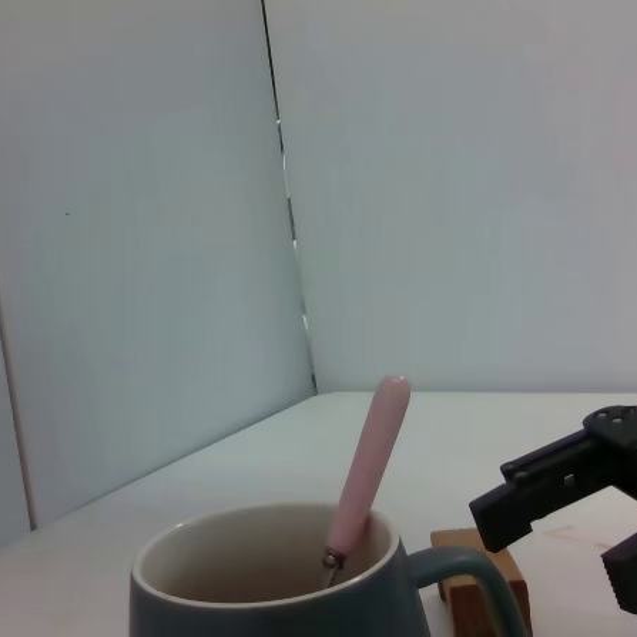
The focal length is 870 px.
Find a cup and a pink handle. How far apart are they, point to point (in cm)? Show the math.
Cup: at (235, 573), depth ≈ 26.3 cm
Pink handle: at (355, 509), depth ≈ 25.5 cm
Difference in the image plane ≈ 4.1 cm
Depth difference = 26.3 − 25.5 = 0.8 cm
Total distance = √(difference in the image plane² + depth difference²) = √(4.1² + 0.8²) = 4.2 cm
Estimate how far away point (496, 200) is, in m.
0.747
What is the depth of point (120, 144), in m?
0.674
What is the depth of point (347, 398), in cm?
85.6
